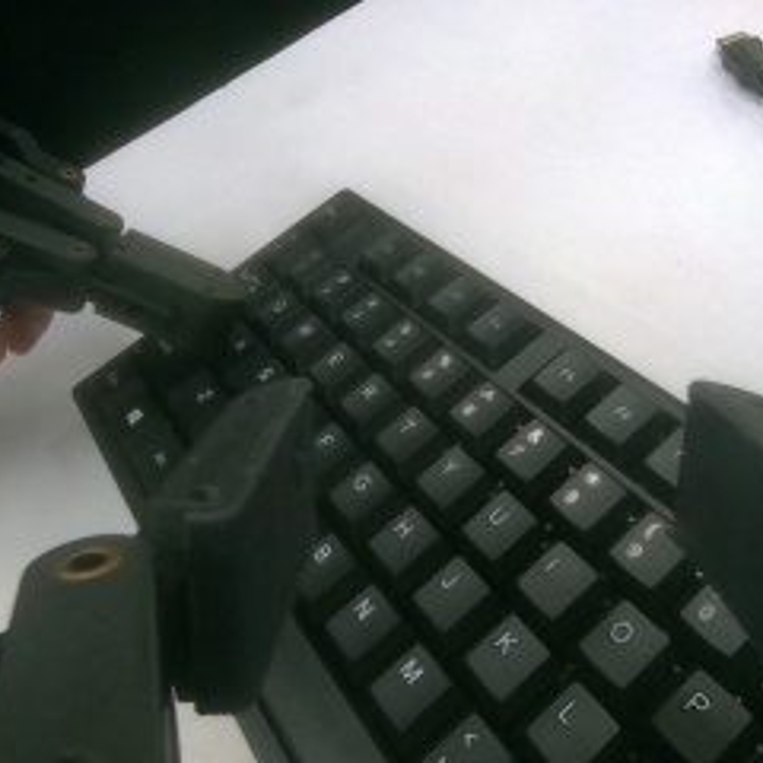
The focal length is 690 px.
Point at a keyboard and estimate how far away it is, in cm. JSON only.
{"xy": [513, 631], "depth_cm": 14.6}
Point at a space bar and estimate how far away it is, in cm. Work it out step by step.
Location: (306, 707)
Edge pixels: (275, 730), (339, 688)
Size in the image = √((339 − 275)² + (730 − 688)²) = 77 px
Real size ≈ 1.7 cm
Depth = focal length × real size / size in the image = 690 × 1.7 / 77 = 15.2 cm
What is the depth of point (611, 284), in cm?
23.0
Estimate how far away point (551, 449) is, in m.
0.17
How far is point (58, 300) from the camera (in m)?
0.19
